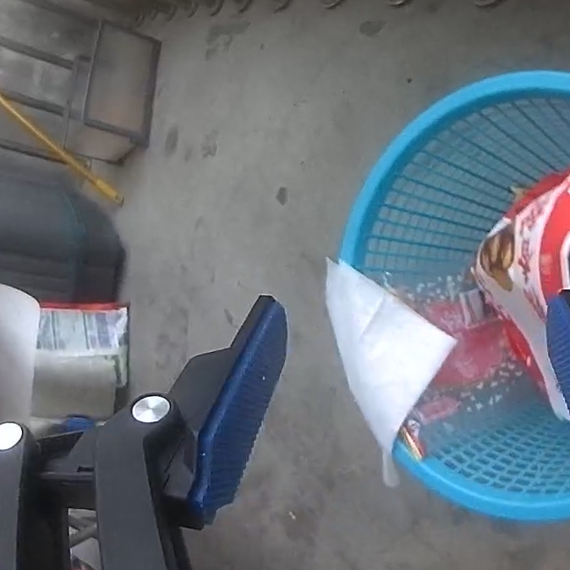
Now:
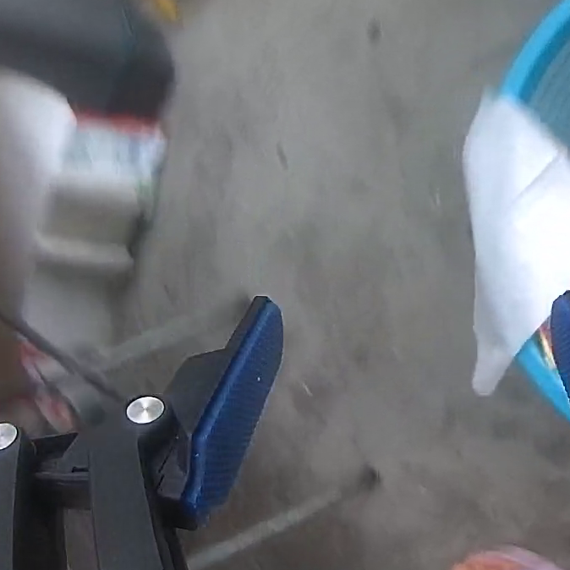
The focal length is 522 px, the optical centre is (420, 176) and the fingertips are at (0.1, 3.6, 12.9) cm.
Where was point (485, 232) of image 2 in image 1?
[349, 366]
